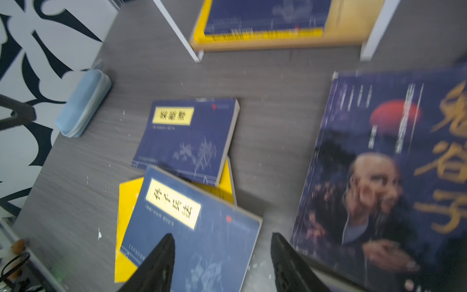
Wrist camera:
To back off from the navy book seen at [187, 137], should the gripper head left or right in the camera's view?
right
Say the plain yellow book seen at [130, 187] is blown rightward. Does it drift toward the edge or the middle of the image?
the middle
